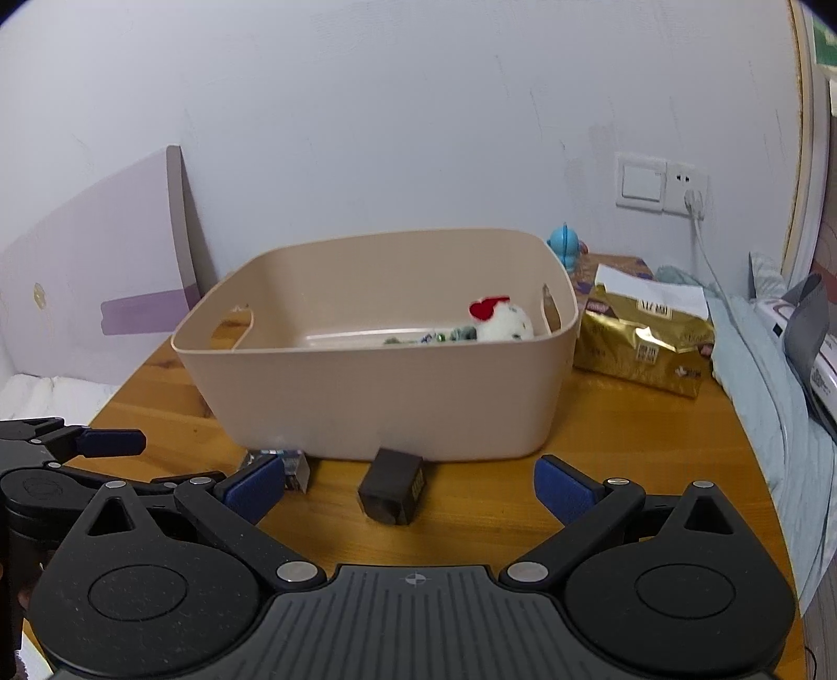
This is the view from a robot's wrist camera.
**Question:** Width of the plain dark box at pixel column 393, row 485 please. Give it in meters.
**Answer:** 0.041 m

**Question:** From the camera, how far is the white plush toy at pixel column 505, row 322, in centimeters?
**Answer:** 31.1 cm

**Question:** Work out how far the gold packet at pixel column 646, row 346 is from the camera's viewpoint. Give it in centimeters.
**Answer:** 30.0 cm

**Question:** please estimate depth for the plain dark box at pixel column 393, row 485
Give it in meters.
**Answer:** 0.244 m

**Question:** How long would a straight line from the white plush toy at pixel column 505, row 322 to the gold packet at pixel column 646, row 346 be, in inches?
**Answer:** 5.2 in

